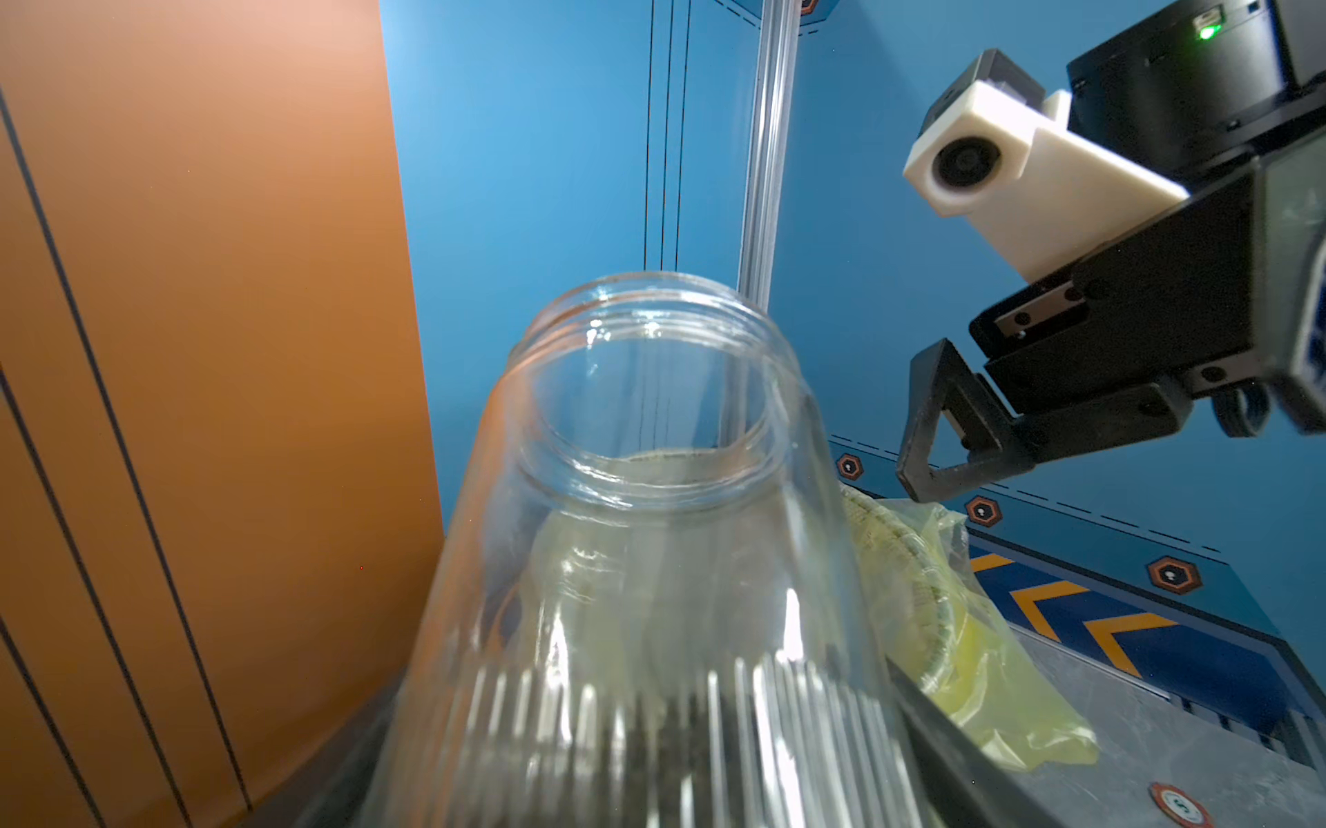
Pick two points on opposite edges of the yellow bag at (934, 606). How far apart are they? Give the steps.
Actual size ~ 17.9 cm
Edge pixels: (869, 497), (1032, 768)
Size in the image = sqrt((1032 - 869)**2 + (768 - 497)**2) = 316 px
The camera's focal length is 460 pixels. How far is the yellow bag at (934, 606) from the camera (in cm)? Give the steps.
Depth = focal length * actual size / size in the image = 460 * 17.9 / 316 = 26.1 cm
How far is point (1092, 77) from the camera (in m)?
0.163
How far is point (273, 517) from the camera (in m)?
0.381
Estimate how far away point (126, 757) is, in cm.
34.5
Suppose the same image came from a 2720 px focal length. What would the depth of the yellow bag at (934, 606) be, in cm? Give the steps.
Depth = focal length * actual size / size in the image = 2720 * 17.9 / 316 = 154.1 cm
